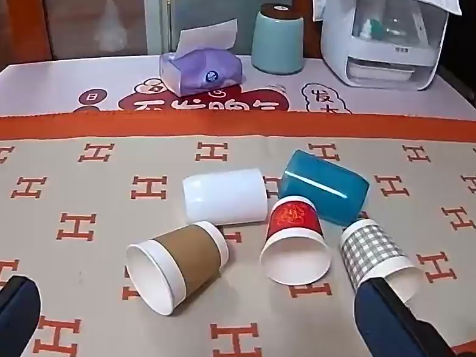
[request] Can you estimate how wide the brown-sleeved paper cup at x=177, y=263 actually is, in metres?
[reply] 0.063
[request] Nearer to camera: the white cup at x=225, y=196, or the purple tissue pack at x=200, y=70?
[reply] white cup
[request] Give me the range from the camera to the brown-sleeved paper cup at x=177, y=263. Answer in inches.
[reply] 12.9
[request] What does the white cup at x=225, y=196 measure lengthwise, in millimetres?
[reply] 91
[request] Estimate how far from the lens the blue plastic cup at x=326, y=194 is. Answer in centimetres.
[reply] 41.7
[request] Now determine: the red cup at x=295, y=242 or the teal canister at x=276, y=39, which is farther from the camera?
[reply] teal canister
